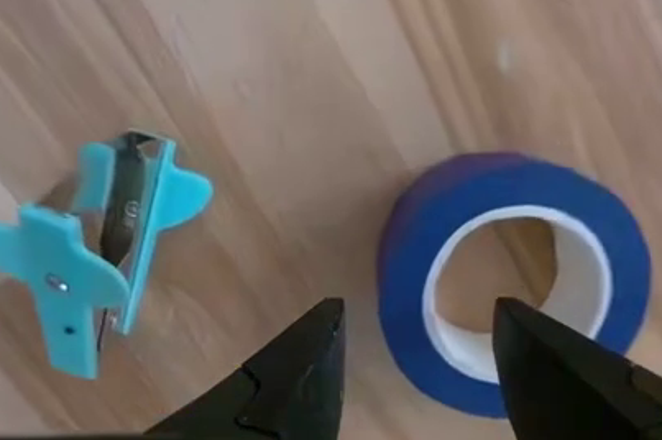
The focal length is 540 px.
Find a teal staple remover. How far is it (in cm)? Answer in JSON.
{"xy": [138, 192], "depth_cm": 12.9}
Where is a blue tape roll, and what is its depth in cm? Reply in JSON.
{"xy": [482, 187], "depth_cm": 11.3}
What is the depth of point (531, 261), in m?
0.145
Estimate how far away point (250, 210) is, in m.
0.136
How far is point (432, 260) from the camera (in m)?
0.116
